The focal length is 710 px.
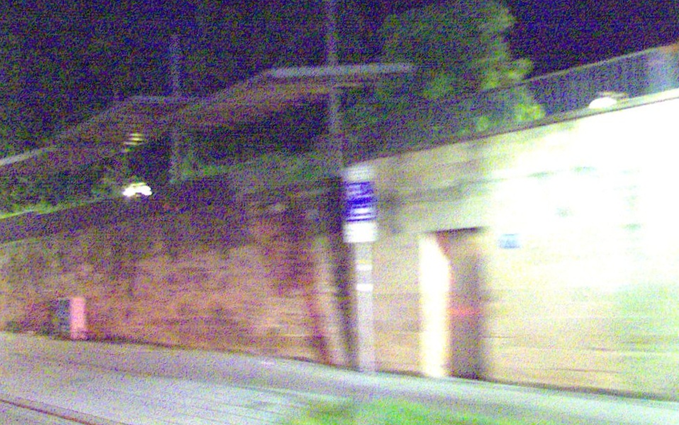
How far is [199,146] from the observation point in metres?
33.1

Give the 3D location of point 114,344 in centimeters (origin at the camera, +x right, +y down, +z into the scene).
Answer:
(-506, 293, 1648)

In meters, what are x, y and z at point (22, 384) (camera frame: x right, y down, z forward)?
(-4.65, 2.48, 10.84)

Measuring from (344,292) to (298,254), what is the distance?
1.37 m

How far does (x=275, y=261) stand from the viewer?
13.3 meters

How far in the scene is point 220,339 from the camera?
14.1m

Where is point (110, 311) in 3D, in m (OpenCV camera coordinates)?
(-5.28, 2.27, 17.01)

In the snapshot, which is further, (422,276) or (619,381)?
(422,276)

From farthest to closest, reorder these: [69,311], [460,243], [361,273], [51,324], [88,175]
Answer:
1. [88,175]
2. [51,324]
3. [69,311]
4. [361,273]
5. [460,243]

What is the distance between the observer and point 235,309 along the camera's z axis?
45.6 ft

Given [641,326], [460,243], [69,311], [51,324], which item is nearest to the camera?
[641,326]

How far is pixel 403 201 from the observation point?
36.0 feet

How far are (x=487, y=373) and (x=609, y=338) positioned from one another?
7.49 ft

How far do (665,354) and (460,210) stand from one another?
3.49 meters

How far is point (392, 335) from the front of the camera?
10892mm

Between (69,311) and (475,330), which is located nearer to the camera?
(475,330)

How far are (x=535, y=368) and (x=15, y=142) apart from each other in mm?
39549

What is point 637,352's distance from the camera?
26.6 ft

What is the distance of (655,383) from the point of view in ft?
25.9

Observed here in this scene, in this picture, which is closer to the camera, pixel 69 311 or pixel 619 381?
pixel 619 381

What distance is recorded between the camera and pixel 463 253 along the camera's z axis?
416 inches

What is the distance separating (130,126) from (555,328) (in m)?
17.2

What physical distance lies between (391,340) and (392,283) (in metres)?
0.88
